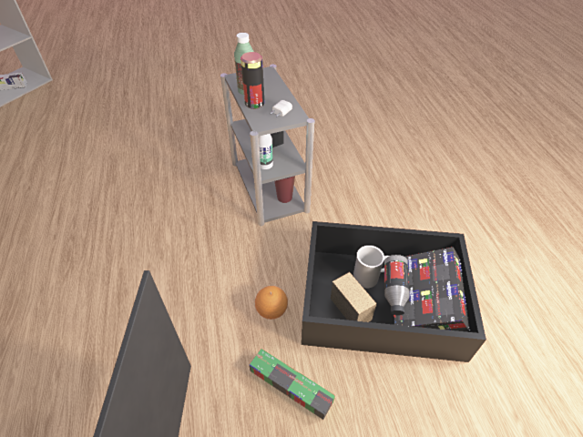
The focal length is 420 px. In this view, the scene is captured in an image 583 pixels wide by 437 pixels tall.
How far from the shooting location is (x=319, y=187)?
4.571 feet

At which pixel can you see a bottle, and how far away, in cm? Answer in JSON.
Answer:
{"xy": [265, 151], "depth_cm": 114.1}

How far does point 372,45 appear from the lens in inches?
81.10

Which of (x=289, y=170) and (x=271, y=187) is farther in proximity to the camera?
(x=271, y=187)

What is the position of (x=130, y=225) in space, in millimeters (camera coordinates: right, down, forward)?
(-491, 21, 1280)

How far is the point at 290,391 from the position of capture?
91.3 cm

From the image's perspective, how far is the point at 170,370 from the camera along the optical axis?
699 mm

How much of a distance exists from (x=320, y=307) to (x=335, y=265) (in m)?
0.142

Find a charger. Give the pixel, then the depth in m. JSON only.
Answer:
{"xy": [281, 108], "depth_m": 1.064}

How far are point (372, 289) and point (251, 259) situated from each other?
344 millimetres

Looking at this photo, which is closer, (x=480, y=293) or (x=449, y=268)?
(x=449, y=268)

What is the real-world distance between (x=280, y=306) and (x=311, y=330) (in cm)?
10.4

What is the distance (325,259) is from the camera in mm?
1190

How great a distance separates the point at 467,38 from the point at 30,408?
7.567 ft

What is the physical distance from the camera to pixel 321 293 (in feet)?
3.662

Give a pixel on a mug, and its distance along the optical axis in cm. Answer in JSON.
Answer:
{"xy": [368, 272], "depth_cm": 107.5}

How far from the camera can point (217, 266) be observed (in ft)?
3.867

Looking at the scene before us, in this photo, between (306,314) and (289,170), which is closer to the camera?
(306,314)

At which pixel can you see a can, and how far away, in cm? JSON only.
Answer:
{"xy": [252, 79], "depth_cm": 103.4}

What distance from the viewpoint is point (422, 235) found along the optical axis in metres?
1.105

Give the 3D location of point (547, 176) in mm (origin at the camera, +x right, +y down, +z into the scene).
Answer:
(872, -145, 1430)
